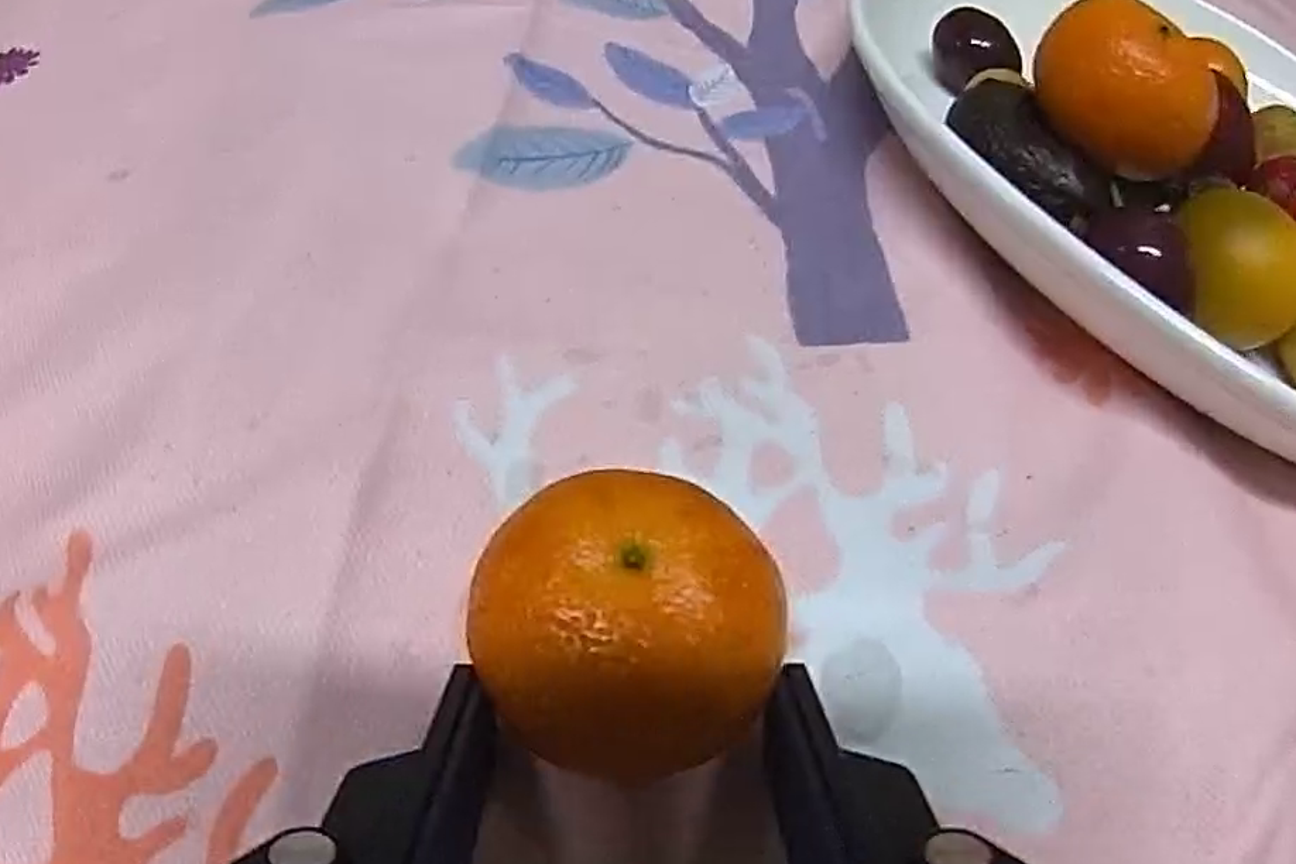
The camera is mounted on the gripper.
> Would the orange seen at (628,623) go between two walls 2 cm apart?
nope
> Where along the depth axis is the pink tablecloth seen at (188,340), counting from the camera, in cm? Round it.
~16 cm
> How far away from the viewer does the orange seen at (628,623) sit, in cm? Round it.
~10 cm
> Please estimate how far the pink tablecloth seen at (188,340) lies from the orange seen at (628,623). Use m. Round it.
~0.11 m
